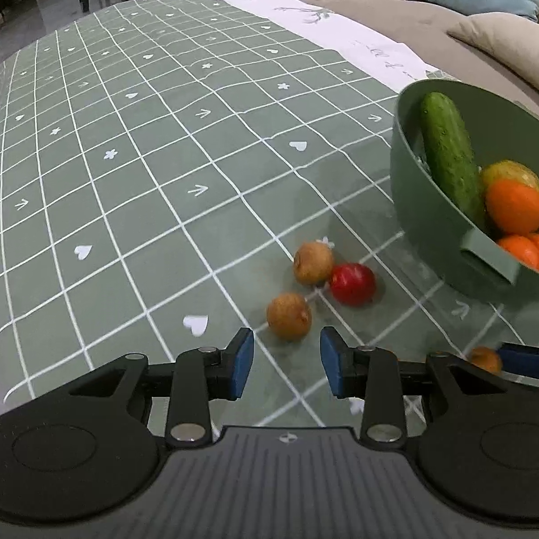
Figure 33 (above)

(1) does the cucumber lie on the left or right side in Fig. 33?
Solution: right
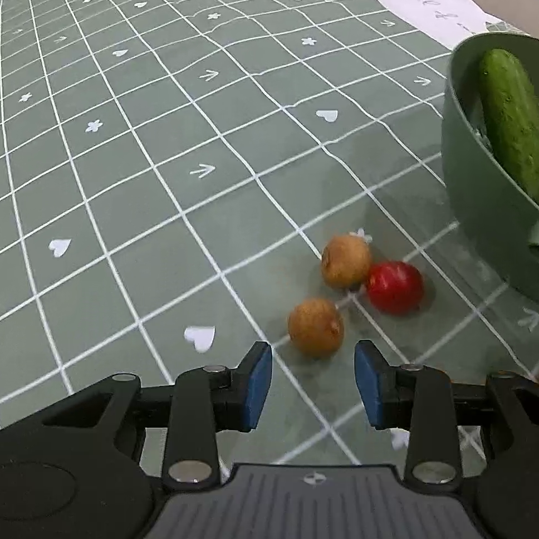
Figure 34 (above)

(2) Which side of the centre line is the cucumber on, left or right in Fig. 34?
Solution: right
